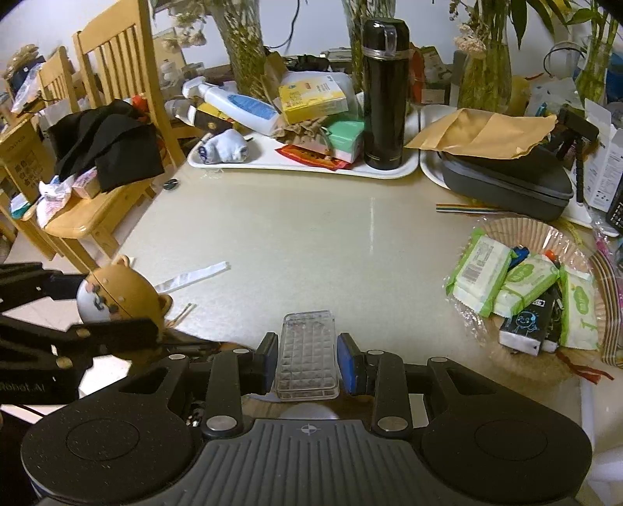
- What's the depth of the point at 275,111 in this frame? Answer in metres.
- about 0.513m
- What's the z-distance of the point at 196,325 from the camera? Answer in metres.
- about 0.335m
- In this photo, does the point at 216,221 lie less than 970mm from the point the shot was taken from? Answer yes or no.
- yes
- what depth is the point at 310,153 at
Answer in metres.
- about 0.478m
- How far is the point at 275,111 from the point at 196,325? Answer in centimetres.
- about 42.5cm
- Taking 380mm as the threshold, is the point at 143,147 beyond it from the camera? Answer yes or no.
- yes
